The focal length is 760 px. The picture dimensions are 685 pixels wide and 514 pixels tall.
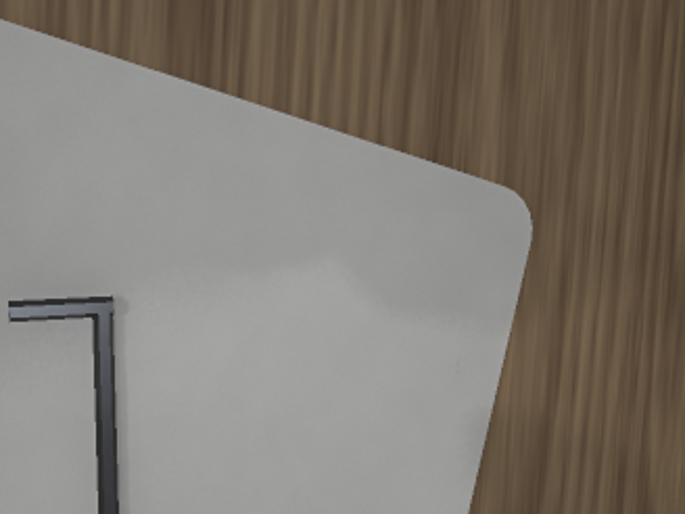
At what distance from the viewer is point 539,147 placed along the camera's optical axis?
26.2 cm

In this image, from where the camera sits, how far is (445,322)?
24.7 centimetres

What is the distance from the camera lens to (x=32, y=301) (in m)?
0.190

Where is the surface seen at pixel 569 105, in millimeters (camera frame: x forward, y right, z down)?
(266, 76, -51)

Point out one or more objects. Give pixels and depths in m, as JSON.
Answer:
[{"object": "hex key", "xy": [103, 395], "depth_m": 0.197}]

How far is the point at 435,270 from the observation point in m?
0.245

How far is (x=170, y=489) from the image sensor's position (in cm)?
21.1

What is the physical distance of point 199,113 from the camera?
0.210 meters

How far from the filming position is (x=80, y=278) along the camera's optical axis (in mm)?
198

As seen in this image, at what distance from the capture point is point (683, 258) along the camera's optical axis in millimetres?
292
